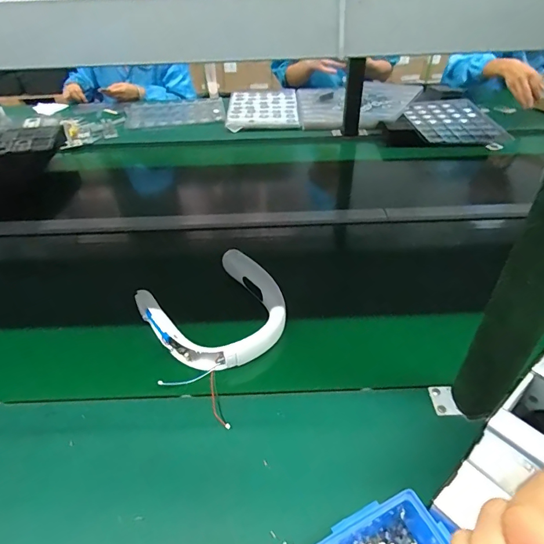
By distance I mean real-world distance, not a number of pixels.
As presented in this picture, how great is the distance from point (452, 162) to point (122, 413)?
116.6 centimetres

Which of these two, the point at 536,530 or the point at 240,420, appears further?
the point at 240,420

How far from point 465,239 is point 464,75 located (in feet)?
2.21

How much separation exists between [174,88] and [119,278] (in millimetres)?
800

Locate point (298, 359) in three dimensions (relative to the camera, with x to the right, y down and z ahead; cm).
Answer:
(4.3, 13.9, 64.4)

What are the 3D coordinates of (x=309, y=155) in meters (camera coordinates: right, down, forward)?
(0.120, -0.374, 1.299)

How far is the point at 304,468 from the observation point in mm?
460

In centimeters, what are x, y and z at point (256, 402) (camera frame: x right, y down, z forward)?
(-2.0, 16.9, 52.5)

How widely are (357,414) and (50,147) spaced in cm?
101.4

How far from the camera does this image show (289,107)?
142.6 centimetres

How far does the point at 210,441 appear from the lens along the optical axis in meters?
0.49

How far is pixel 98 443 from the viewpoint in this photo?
0.50m

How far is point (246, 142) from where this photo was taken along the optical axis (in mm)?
1318

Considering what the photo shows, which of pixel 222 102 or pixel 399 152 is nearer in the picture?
pixel 399 152

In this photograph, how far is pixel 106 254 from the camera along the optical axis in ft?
5.08

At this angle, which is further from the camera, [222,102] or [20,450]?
[222,102]

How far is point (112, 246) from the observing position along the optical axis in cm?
153.3

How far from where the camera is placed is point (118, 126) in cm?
136.3

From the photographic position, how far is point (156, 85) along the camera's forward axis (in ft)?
5.39

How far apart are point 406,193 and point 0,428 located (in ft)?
4.07

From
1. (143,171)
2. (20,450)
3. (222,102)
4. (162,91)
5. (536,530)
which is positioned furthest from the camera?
(143,171)

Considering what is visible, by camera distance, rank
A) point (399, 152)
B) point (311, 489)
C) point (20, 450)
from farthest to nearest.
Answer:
point (399, 152)
point (20, 450)
point (311, 489)

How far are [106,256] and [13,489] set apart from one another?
3.883 feet
